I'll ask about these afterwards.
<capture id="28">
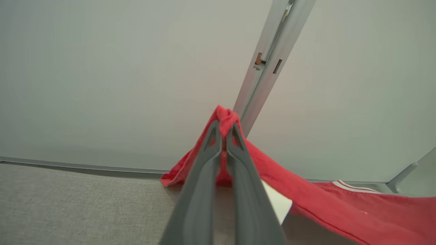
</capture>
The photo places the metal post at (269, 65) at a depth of thirty-eight centimetres.
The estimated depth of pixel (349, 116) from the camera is forty-nine centimetres.
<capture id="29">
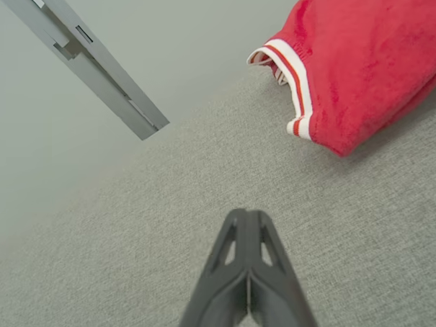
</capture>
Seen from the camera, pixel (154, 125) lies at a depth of seventy-nine centimetres.
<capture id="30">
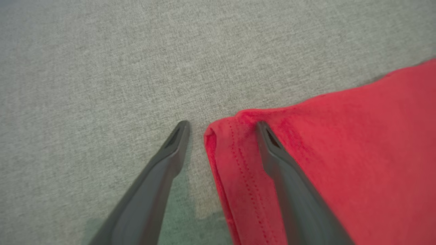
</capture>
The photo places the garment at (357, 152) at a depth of nine centimetres.
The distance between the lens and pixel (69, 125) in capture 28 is thirty-nine centimetres.
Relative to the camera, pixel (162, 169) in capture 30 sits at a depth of seven centimetres.
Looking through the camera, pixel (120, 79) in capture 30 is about eleven centimetres away.
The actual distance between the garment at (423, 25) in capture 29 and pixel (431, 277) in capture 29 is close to thirteen centimetres.
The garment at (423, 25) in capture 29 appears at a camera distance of nineteen centimetres.
